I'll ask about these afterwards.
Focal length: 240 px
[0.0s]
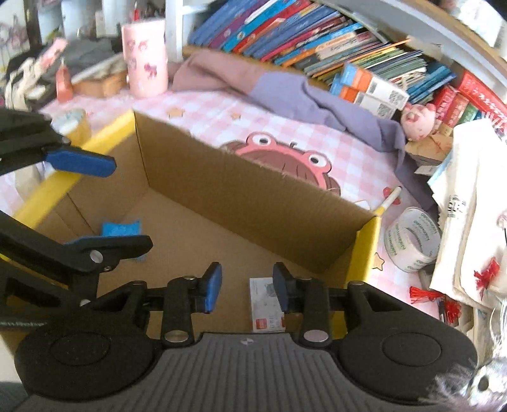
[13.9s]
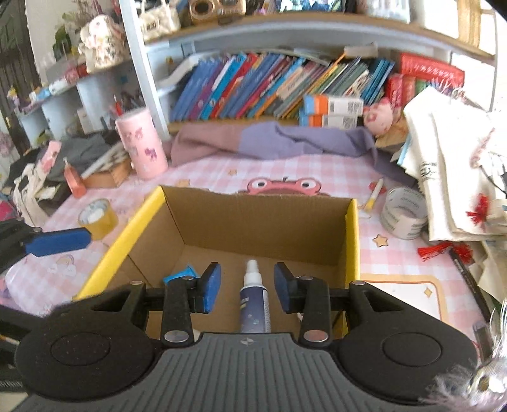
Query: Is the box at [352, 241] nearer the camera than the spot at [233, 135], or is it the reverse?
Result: The box at [352, 241].
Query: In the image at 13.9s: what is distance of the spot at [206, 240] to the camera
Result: ~335 mm.
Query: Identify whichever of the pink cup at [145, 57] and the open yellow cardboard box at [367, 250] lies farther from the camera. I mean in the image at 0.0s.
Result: The pink cup.
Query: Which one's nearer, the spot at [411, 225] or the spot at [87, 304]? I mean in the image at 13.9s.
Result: The spot at [87, 304].
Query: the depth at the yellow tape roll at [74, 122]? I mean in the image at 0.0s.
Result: ~318 mm.
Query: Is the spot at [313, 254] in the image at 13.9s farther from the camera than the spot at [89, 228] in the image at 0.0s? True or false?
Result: True.
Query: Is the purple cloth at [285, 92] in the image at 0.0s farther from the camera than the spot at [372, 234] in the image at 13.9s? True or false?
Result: True.
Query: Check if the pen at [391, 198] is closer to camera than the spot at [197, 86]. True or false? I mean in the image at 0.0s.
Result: True.
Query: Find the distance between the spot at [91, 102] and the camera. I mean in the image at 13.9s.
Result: ~748 mm.
